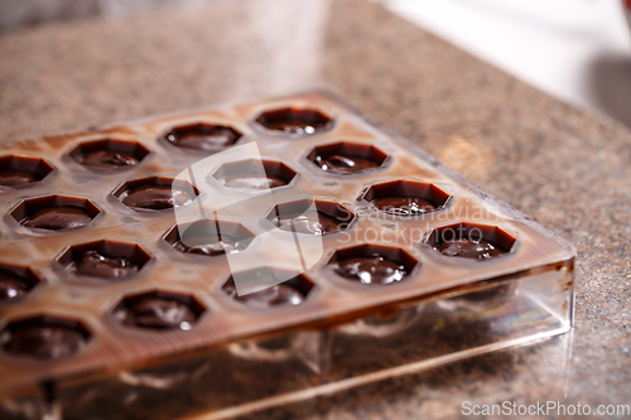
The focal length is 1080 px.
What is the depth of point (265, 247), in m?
0.321
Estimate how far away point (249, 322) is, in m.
0.282
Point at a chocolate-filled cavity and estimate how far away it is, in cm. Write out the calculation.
Position in the image: (405, 197)
Edge pixels: (360, 196), (448, 198)
Span in pixels = √((448 - 360)² + (198 - 196)²) = 88 px
True span ≈ 2.9 cm
Depth = focal length × true span / span in pixels = 1080 × 2.9 / 88 = 35.6 cm
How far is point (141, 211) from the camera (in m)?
0.341
